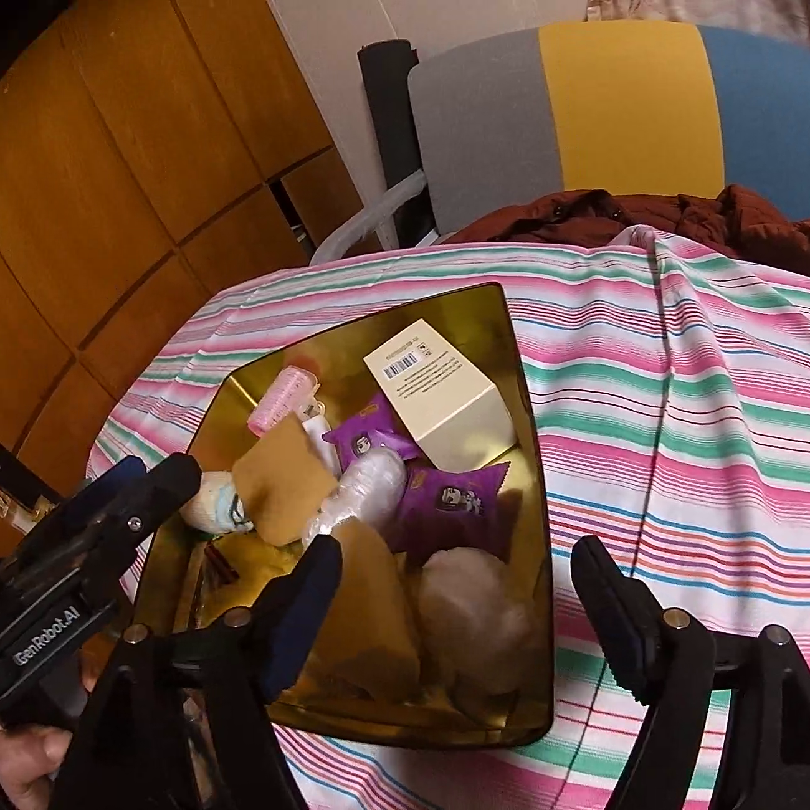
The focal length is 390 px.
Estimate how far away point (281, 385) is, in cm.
31.0
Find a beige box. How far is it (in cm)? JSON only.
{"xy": [451, 409], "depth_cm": 19.8}
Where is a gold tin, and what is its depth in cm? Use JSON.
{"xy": [174, 600], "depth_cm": 21.5}
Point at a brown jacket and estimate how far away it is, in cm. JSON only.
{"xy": [738, 223], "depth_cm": 42.3}
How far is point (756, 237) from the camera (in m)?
0.37
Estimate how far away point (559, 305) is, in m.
0.32
